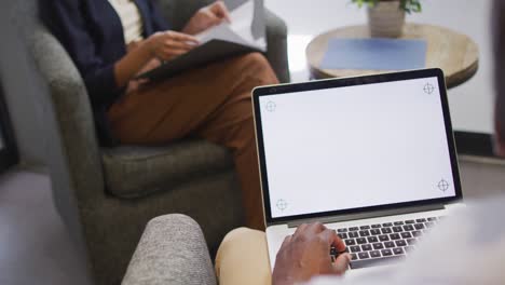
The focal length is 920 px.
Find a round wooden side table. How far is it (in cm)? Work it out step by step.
Pixel: (437, 51)
Opposite edges: (305, 51), (478, 53)
Apparent size = √((478 - 305)² + (53 - 51)²) = 173 px
True size ≈ 47.6 cm
Distance from the camera = focal length × true size / apparent size = 920 × 47.6 / 173 = 253.1 cm
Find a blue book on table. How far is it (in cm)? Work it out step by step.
Pixel: (374, 54)
Opposite edges: (325, 54), (425, 53)
Apparent size = √((425 - 325)² + (54 - 53)²) = 100 px
True size ≈ 27.6 cm
Distance from the camera = focal length × true size / apparent size = 920 × 27.6 / 100 = 253.9 cm
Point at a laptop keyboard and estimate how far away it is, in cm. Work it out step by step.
Pixel: (382, 241)
Opposite edges: (330, 254), (440, 217)
Apparent size = √((440 - 330)² + (254 - 217)²) = 116 px
True size ≈ 22.6 cm
Distance from the camera = focal length × true size / apparent size = 920 × 22.6 / 116 = 179.2 cm
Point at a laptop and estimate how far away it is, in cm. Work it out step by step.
Pixel: (358, 160)
Opposite edges: (259, 155), (458, 166)
Apparent size = √((458 - 259)² + (166 - 155)²) = 199 px
True size ≈ 40.0 cm
Distance from the camera = focal length × true size / apparent size = 920 × 40.0 / 199 = 184.9 cm
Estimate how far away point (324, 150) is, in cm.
185.7
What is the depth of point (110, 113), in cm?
247.8
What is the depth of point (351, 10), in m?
3.154
